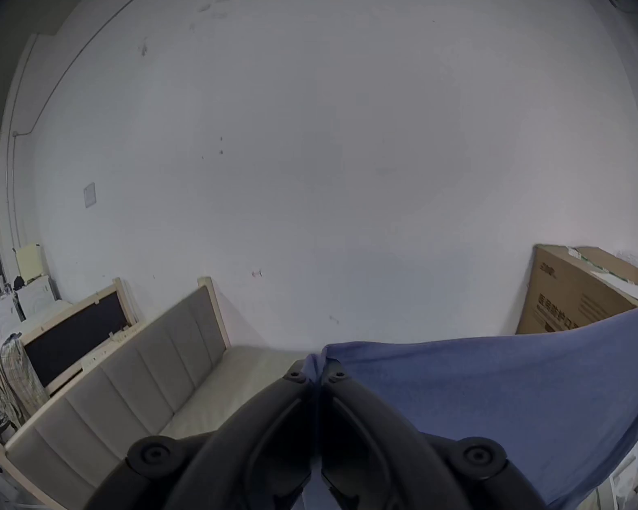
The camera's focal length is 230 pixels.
The image puts the spot at pixel (447, 247) at a depth of 0.81m.
The spot at pixel (225, 301) sits 1.08m from the camera.
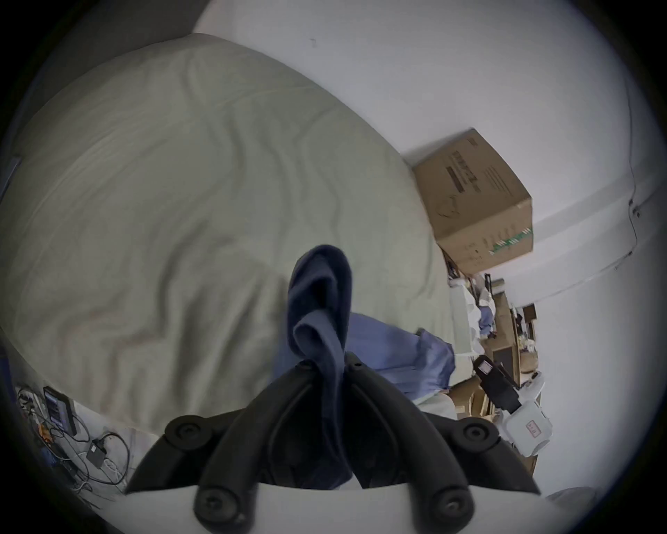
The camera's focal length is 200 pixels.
The image puts the spot at pixel (386, 355) at a depth of 0.33m.
The spot at pixel (284, 336) sits 0.23m from the camera.
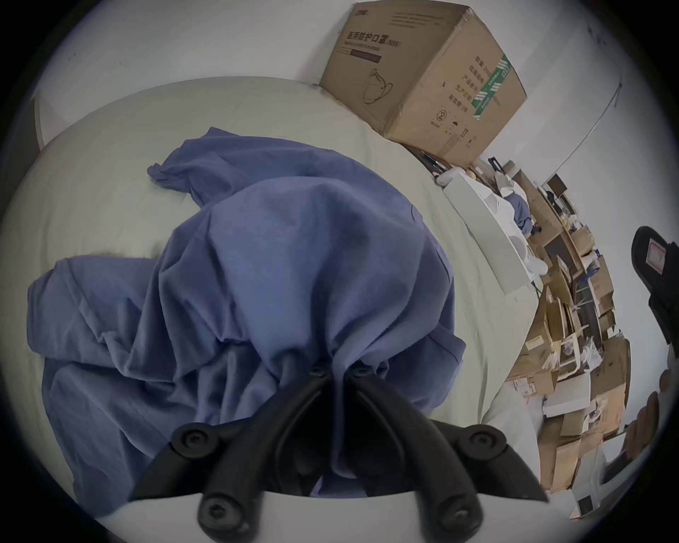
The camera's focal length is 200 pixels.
The image puts the spot at pixel (430, 121) at a depth of 0.45m.
The spot at pixel (317, 365) sits 0.09m from the camera.
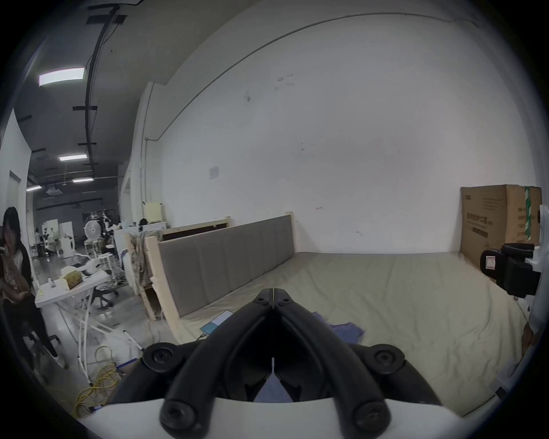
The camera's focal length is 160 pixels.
The image puts the spot at pixel (202, 266) at a depth of 0.71m.
The spot at pixel (237, 86) sits 1.74m from the camera.
